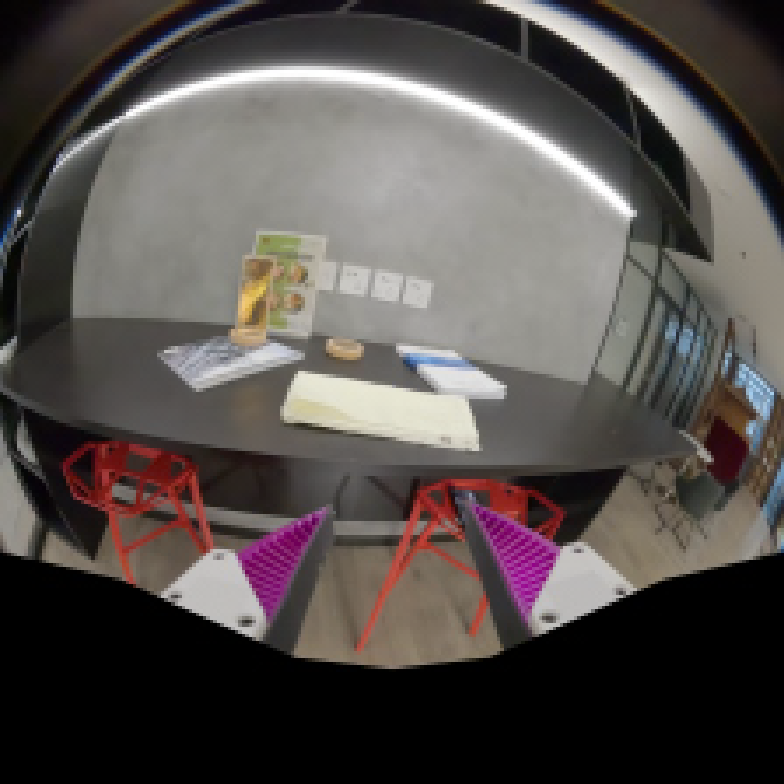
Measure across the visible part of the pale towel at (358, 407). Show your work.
Actual span ≈ 34.0 cm
Edges: (287, 396), (474, 426)
Span in the image = √((474 - 287)² + (426 - 396)²) = 189 px
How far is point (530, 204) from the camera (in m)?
0.88
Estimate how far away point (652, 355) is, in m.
3.75
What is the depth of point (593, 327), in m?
1.15
